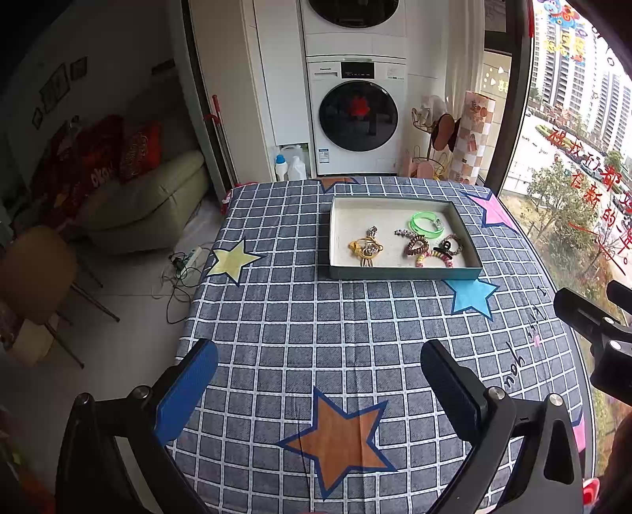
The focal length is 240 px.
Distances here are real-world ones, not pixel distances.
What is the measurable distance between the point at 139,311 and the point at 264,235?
106.9 cm

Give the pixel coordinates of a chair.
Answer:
(36, 273)

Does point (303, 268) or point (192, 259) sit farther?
point (192, 259)

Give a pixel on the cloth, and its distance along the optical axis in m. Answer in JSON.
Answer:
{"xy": [340, 435], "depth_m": 0.269}

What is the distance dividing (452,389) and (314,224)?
485 mm

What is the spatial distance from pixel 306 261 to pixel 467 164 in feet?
3.675

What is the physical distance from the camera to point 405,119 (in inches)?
49.79

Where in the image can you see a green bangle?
(426, 224)

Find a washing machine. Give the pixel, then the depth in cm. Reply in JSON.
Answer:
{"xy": [358, 119], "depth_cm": 128.7}

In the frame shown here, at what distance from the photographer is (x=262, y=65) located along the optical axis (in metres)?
1.039

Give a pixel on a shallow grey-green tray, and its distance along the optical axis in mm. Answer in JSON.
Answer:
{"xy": [403, 274], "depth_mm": 404}

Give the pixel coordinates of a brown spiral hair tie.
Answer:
[416,245]

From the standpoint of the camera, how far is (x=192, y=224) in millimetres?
1463

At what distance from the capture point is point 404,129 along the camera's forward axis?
51.97 inches

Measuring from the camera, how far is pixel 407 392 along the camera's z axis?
0.976 feet

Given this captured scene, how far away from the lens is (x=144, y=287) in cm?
116.2

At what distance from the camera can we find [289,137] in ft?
4.744

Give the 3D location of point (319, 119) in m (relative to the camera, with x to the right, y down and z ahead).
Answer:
(0.004, -0.946, 1.320)

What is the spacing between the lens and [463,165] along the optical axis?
1.043m

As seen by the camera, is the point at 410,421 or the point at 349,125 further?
the point at 349,125

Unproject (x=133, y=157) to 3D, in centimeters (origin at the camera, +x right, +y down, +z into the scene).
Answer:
(-122.2, -74.2, 113.7)

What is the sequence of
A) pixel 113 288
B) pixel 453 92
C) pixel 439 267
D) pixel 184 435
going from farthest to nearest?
1. pixel 113 288
2. pixel 453 92
3. pixel 439 267
4. pixel 184 435

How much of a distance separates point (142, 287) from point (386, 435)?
1450mm
